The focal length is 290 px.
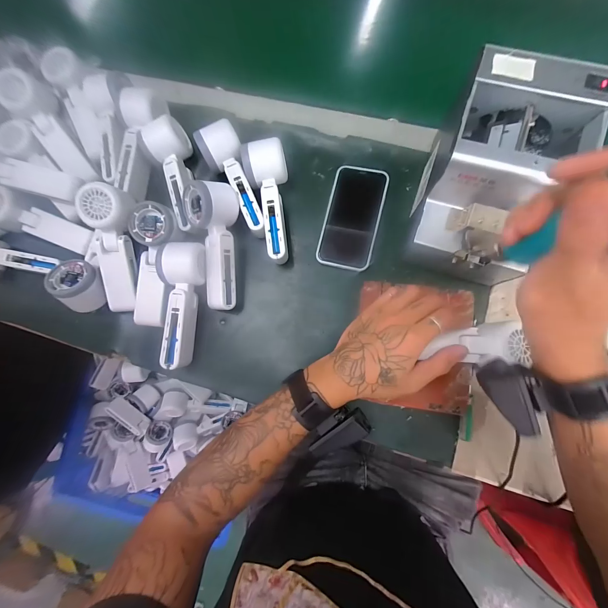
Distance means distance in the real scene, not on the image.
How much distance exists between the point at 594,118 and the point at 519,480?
0.387 m

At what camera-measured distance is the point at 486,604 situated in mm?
904

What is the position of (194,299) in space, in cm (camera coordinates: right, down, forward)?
(-15.0, -0.6, 39.9)

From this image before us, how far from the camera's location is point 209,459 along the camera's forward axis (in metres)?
0.313

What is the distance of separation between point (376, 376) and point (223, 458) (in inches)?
7.28

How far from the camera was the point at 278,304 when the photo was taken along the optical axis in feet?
1.348

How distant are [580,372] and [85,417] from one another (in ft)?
3.112

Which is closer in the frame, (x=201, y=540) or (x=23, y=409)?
(x=201, y=540)

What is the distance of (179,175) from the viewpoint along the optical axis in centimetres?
39.4

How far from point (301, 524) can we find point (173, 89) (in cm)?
69.6

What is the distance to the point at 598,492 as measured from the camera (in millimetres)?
231

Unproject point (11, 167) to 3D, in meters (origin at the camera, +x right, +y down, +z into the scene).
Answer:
(-0.410, -0.192, 0.407)

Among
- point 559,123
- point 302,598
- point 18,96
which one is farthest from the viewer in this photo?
point 18,96

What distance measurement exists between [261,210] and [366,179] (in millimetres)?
154

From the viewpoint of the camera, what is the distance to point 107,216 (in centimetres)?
35.8

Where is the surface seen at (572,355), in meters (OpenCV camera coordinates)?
(0.190, 0.036, 0.205)

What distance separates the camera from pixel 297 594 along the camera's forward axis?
24.3 centimetres

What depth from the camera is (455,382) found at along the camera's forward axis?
0.330 metres

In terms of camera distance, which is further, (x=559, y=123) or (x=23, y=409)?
(x=23, y=409)

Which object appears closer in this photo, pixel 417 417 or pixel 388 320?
pixel 388 320

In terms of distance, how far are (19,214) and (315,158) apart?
42.4 cm

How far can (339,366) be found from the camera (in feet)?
1.018

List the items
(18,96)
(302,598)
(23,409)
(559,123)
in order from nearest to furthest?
(302,598)
(559,123)
(18,96)
(23,409)
